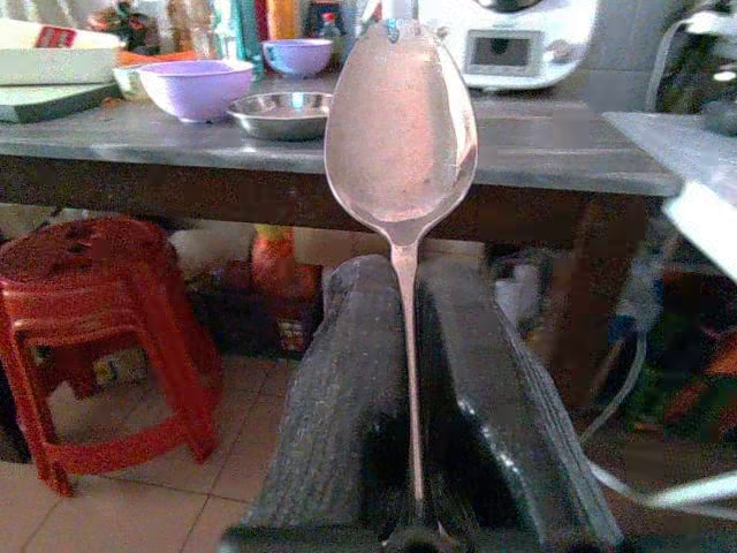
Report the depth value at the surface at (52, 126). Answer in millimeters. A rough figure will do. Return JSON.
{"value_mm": 588}
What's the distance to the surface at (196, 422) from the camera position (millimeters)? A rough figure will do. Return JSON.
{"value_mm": 963}
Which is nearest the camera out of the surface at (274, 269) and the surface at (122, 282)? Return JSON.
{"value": "surface at (122, 282)"}
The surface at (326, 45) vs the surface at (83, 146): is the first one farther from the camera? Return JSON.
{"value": true}
